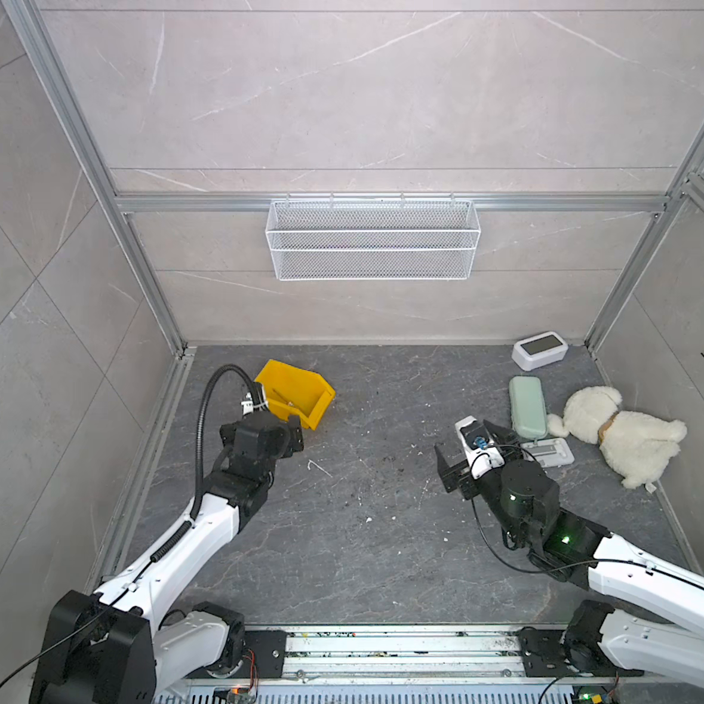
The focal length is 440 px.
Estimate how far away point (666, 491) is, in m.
1.009
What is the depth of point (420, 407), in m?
1.095
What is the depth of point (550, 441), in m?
1.017
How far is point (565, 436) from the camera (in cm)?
102.3
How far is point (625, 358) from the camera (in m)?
1.140
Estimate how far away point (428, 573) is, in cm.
84.1
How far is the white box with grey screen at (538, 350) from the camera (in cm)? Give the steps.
Edge pixels: (511, 359), (565, 341)
Actual size ≈ 15.6 cm
Apparent size = sqrt((565 - 511)^2 + (359 - 341)^2) = 57 px
Distance from the camera = focal length * actual size / apparent size = 440 * 15.6 / 57 = 120.4 cm
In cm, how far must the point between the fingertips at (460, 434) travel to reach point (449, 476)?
9.9
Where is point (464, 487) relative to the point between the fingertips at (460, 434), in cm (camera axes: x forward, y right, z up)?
-8.0, -1.1, -7.4
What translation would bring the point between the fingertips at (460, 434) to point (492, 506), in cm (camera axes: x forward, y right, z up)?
-11.4, 2.4, -9.4
